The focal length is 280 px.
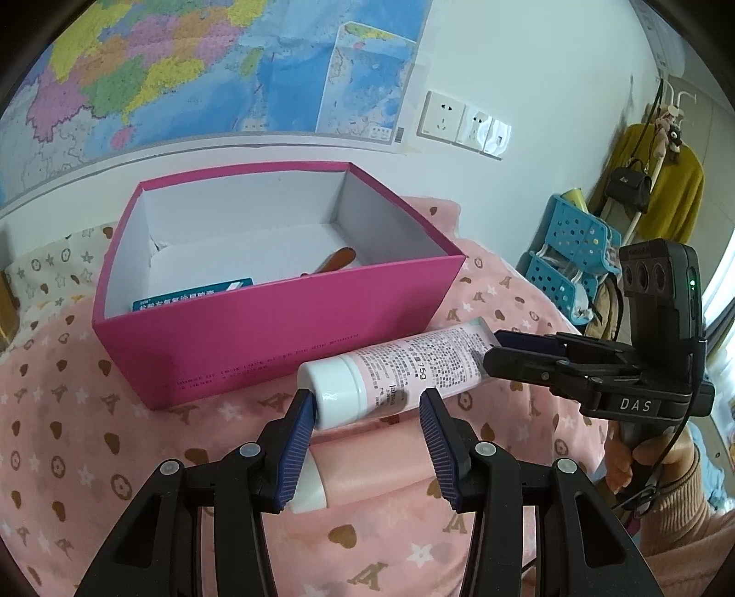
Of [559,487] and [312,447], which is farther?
[312,447]

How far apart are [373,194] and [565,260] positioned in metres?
0.73

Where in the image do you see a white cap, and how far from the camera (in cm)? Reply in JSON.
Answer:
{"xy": [334, 391], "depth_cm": 12.1}

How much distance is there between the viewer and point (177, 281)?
273mm

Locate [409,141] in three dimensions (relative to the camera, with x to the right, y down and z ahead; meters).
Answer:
(0.068, -0.300, 0.399)

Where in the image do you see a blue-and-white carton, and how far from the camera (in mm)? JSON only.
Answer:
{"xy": [193, 299], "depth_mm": 132}

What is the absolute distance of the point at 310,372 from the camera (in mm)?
122

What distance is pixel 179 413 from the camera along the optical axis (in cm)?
17.9

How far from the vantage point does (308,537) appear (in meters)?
0.14

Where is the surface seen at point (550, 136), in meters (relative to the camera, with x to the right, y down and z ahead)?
(0.467, -0.476, 0.497)

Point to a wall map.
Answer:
[184,69]

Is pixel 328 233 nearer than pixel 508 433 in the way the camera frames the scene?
No

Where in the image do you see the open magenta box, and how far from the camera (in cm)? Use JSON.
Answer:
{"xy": [285, 340], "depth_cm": 19.9}

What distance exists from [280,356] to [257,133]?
0.30 metres

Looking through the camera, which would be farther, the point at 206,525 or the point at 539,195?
the point at 539,195

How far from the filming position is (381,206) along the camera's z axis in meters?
0.32

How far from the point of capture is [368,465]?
0.566 ft

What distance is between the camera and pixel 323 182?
0.36m

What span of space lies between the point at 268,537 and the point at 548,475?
168 mm

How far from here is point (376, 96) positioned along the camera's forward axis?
31.8cm

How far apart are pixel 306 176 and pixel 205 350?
27.9cm
